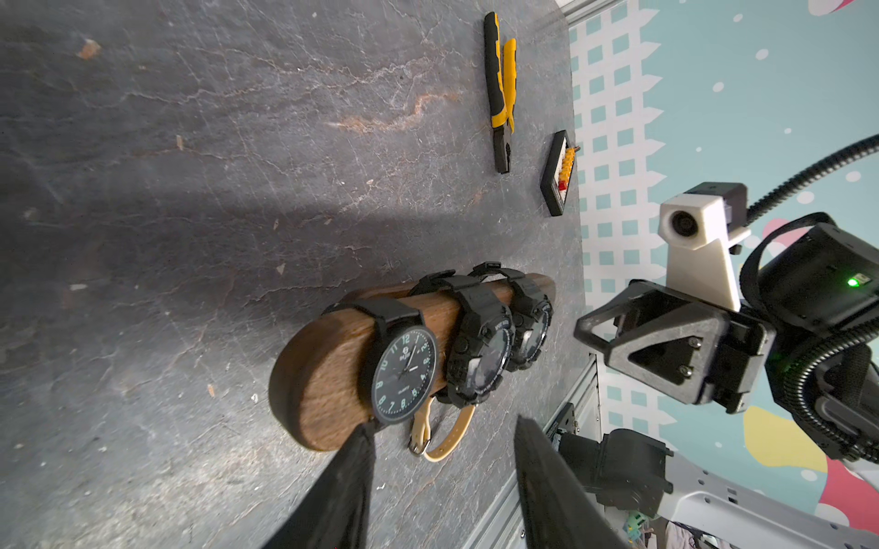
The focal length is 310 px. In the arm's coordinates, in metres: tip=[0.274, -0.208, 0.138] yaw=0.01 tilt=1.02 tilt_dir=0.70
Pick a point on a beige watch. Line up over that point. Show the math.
Beige watch: at (419, 441)
Spot straight below the gripper: (367, 413)
Offset right in the picture ~ 0.112 m
Offset up in the picture ~ -0.063 m
Picture right, in the arm's axes = (cos(yaw), sin(yaw)) = (cos(0.01), sin(0.01)) = (1.000, 0.010)
Picture up, in the arm's axes = (-sin(yaw), cos(yaw)) = (-0.010, 1.000)
Move = offset right * picture right + offset up * picture up = 0.112 * (1.000, 0.010) + (-0.063) * (-0.010, 1.000) = (0.113, -0.062) m
New position = tip + move = (0.274, -0.208) + (0.113, -0.062) = (0.387, -0.270) m
Distance to move = sqrt(0.113**2 + (-0.062)**2) = 0.129 m
Lined up before the move (within 0.02 m)? 0.129 >= 0.02, so no
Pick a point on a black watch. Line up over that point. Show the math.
Black watch: at (532, 307)
Spot straight below the gripper: (367, 413)
Offset right in the picture ~ 0.123 m
Offset up in the picture ~ 0.037 m
Picture right, in the arm's axes = (cos(yaw), sin(yaw)) = (cos(0.01), sin(0.01)) = (1.000, 0.010)
Picture up, in the arm's axes = (-sin(yaw), cos(yaw)) = (-0.010, 1.000)
Move = offset right * picture right + offset up * picture up = 0.123 * (1.000, 0.010) + 0.037 * (-0.010, 1.000) = (0.123, 0.038) m
New position = tip + move = (0.274, -0.208) + (0.123, 0.038) = (0.397, -0.170) m
Distance to move = sqrt(0.123**2 + 0.038**2) = 0.129 m
Lined up before the move (within 0.02 m)? 0.129 >= 0.02, so no
